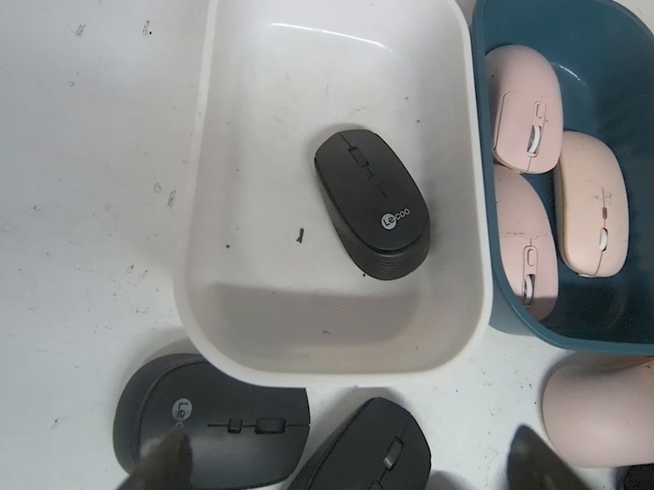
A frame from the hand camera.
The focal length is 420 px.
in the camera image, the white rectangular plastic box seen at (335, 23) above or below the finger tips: above
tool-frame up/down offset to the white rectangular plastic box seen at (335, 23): 6 cm up
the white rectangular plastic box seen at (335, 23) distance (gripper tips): 29 cm
